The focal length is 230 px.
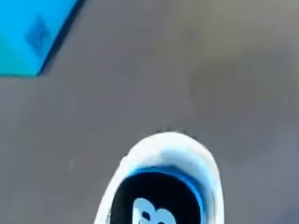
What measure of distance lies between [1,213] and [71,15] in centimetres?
29.3

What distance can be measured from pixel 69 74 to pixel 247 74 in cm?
22.2

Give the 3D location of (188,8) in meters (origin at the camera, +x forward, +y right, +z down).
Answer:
(0.319, 0.059, -0.160)

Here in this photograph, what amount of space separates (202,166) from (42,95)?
0.222m

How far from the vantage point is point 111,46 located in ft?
0.951

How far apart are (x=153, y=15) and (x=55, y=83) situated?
0.165 meters

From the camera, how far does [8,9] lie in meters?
0.186

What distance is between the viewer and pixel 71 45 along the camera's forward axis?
294 millimetres

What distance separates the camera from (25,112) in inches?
10.10

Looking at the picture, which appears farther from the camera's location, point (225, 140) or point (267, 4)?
point (267, 4)

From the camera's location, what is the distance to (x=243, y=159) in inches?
9.03

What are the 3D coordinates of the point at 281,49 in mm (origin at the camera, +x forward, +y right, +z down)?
(292, 192, -103)

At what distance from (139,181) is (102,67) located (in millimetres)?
185

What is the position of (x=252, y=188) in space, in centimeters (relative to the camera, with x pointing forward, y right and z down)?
(21.7, 11.2, 7.6)

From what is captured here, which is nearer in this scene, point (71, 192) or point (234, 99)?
point (71, 192)

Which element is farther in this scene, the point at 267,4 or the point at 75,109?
the point at 267,4

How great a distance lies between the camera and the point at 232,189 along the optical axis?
217 mm

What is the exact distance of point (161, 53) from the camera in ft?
0.928

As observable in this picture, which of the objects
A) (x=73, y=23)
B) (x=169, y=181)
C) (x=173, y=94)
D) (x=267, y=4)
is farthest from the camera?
(x=267, y=4)

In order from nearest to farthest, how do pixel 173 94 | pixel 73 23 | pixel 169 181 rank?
pixel 169 181 < pixel 173 94 < pixel 73 23

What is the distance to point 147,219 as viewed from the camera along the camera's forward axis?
12.8 centimetres

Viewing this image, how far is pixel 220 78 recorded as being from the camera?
0.268 metres

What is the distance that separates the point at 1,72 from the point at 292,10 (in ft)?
1.590
